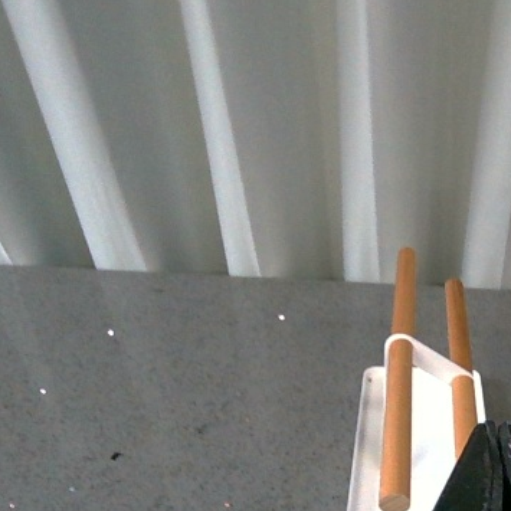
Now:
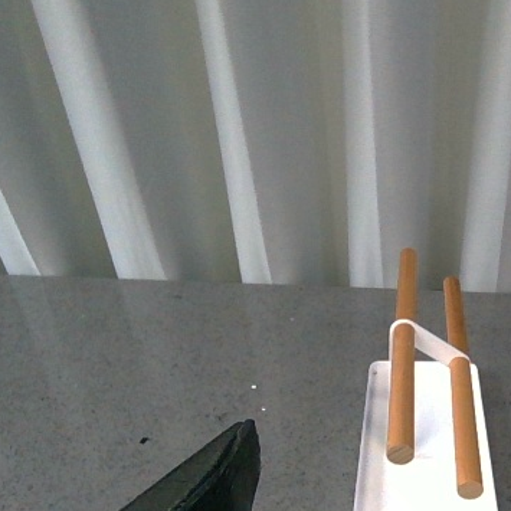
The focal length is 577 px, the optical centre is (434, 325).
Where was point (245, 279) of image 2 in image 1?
[232, 272]
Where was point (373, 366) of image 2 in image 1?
[368, 372]
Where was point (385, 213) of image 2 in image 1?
[382, 204]
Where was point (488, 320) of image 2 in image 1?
[492, 320]
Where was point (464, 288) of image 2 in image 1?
[466, 286]
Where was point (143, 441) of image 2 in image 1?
[114, 456]
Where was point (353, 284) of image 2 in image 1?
[348, 278]
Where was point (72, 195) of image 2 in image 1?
[45, 179]
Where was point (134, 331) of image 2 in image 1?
[111, 329]
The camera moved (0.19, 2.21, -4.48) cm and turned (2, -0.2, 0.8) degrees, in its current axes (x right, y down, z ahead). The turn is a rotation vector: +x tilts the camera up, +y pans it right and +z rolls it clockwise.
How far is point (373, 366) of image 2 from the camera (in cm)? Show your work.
Same point in image 1: (368, 372)
Lens distortion: small
Without the rotation = (368, 372) rotated by (-2, 0.2, -0.8) degrees = (371, 393)
Disparity in y = 393 - 366 = 27 px
Pixels from centre = 393 - 325 = 68 px
Depth = (focal length · move down - pixels from centre · move ahead) / disparity = (577 · 2.21 - 68 · (-4.48)) / 27 = (1275.17 - (-304.64)) / 27 = 1579.81 / 27 = 58.5 cm
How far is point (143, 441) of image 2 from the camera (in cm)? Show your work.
Same point in image 1: (114, 456)
Lens distortion: small
Without the rotation = (114, 456) rotated by (-2, 0.2, -0.8) degrees = (116, 482)
Disparity in y = 482 - 441 = 41 px
Pixels from centre = 482 - 325 = 157 px
Depth = (focal length · move down - pixels from centre · move ahead) / disparity = (577 · 2.21 - 157 · (-4.48)) / 41 = (1275.17 - (-703.36)) / 41 = 1978.53 / 41 = 48.3 cm
